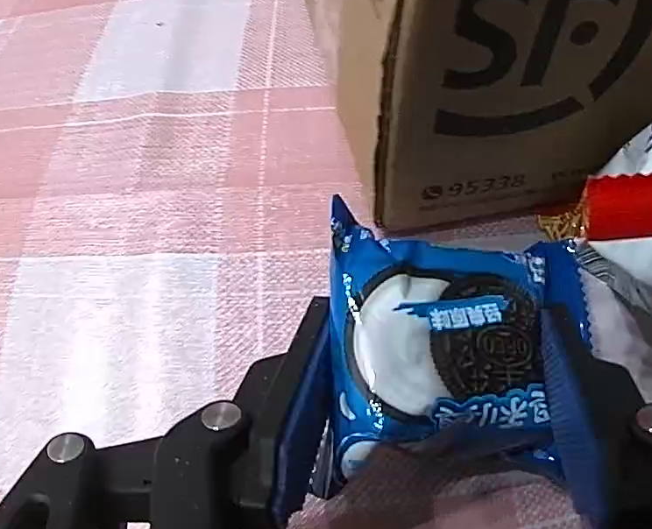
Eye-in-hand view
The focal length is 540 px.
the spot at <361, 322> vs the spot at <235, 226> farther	The spot at <235, 226>.
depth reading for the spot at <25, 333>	170 millimeters.
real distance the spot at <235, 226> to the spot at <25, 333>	88 millimeters.
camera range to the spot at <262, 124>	217 millimeters.
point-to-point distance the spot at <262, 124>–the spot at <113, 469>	164 millimeters.
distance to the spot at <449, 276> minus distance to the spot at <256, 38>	-137 millimeters.
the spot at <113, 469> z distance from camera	80 millimeters.
